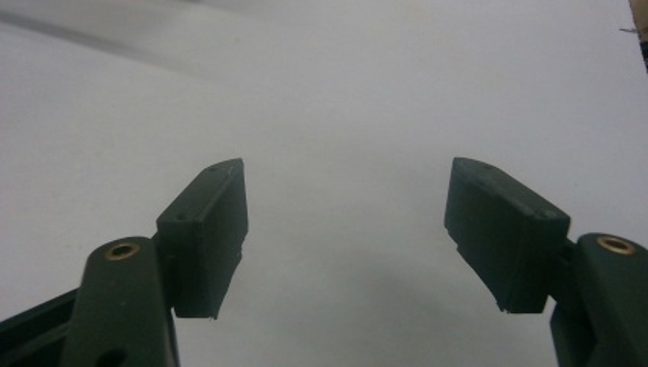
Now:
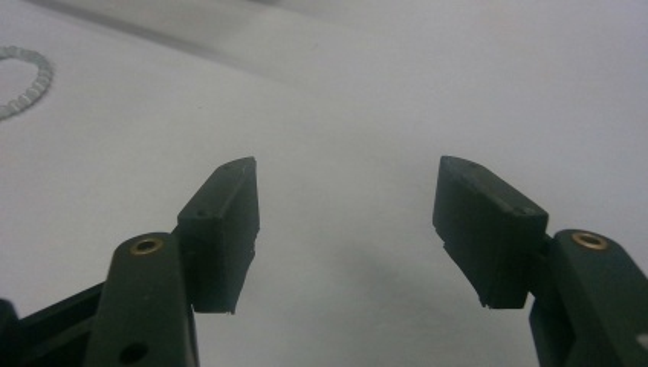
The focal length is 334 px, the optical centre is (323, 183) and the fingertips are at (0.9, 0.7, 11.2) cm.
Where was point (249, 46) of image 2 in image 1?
[172, 44]
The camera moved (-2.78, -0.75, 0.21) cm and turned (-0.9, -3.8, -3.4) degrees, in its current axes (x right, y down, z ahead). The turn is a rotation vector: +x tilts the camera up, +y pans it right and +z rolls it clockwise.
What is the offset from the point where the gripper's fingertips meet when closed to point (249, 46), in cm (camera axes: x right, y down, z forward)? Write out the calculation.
Match in image 1: (172, 44)
Lens distortion: small
With the camera's turn undone = (172, 44) rotated by (0.9, 3.8, 3.4) degrees = (205, 34)
Disparity in x = 205 − 249 = -44 px
Pixels from centre = 205 − 323 = -118 px
Depth = (focal length × move right − pixels from centre × move ahead) / disparity = (334 × (-2.78) − (-118) × 0.21) / (-44) = (-928.52 − (-24.78)) / (-44) = -903.74 / (-44) = 20.5 cm
Right of the camera = (x − centre x) × depth / focal length = (249 − 323) × 20.5 / 334 = -4.5 cm
Down from the camera = (y − centre y) × depth / focal length = (46 − 183) × 20.5 / 334 = -8.4 cm
From the fingertips = (right, down, depth) − fingertips = (-4.5, -8.4, 20.5) − (0.9, 0.7, 11.2) = (-5.4, -9.1, 9.3) cm
Between the fingers? no
